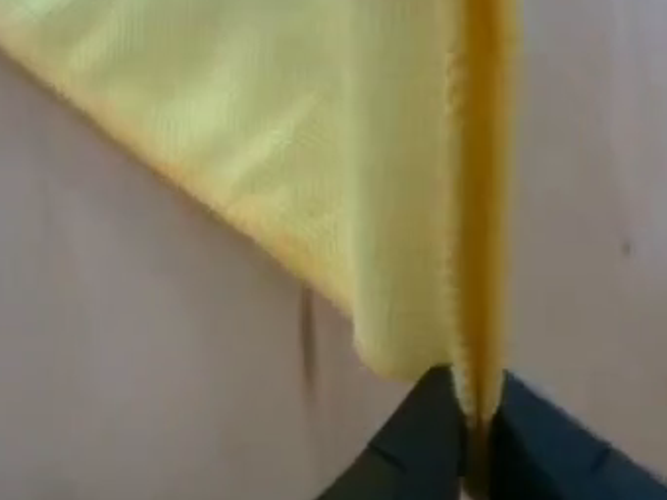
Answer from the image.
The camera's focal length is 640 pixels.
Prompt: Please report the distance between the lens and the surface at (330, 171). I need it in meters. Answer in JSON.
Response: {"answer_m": 0.156}

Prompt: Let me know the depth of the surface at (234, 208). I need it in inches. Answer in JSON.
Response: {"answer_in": 5.9}

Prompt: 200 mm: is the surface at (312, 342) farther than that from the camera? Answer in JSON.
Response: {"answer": false}

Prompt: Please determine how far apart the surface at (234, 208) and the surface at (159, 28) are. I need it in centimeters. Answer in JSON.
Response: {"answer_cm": 5.0}

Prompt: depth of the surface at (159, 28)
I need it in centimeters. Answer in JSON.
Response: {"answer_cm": 16.2}

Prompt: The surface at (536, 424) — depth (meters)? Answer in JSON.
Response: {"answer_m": 0.076}

